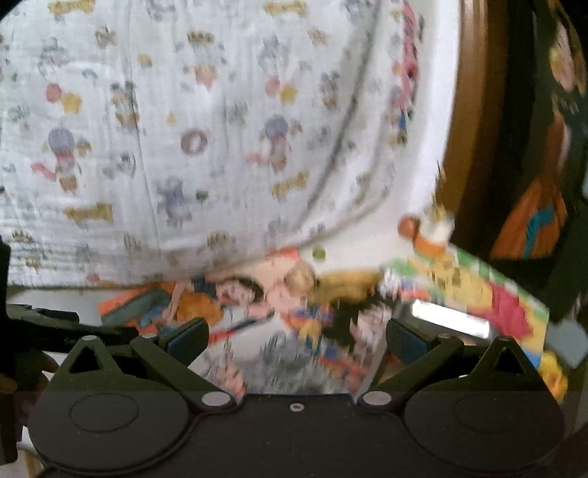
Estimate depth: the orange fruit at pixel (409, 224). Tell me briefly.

About 66.4 centimetres.

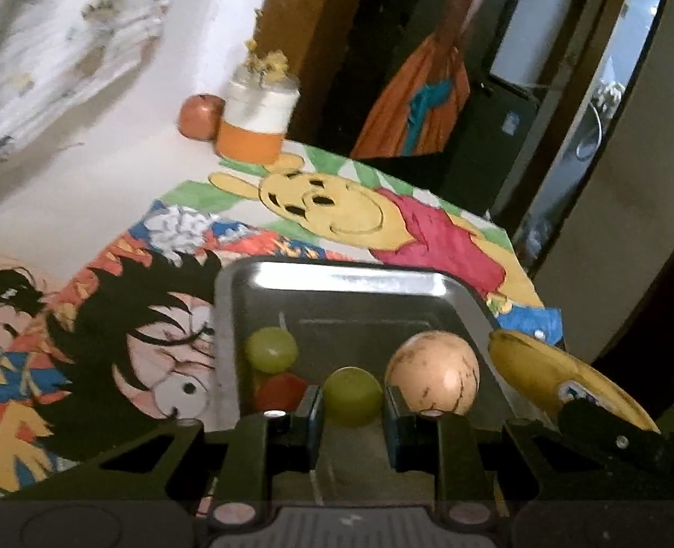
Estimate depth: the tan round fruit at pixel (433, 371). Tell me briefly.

About 19.7 centimetres.

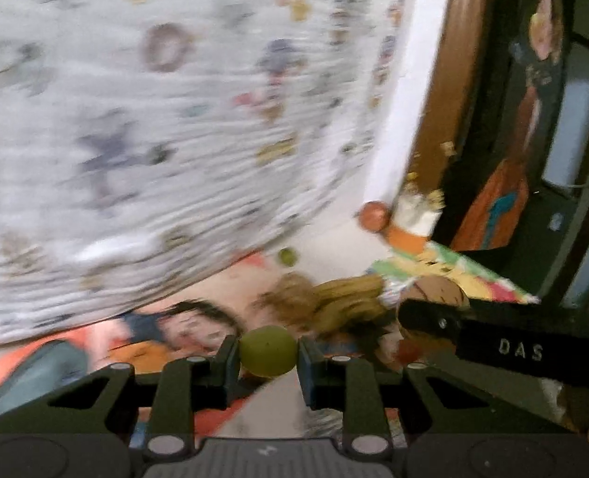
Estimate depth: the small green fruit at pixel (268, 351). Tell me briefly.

About 13.6 centimetres.

